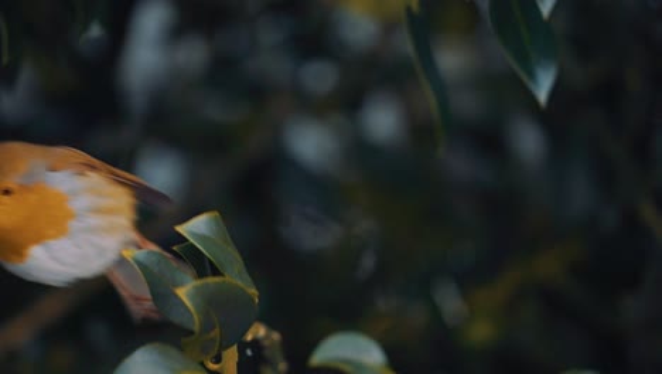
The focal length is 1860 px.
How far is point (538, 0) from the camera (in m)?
0.98
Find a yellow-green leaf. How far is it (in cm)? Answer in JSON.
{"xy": [217, 247], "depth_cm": 83.9}
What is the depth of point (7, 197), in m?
0.92
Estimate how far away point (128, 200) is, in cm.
93.8
